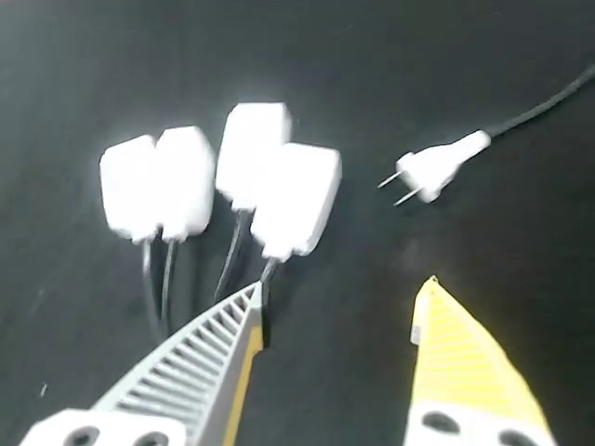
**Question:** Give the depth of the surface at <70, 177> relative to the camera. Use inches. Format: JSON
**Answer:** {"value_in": 10.3}

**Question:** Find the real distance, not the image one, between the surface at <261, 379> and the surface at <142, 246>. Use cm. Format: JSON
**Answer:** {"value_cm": 9.2}

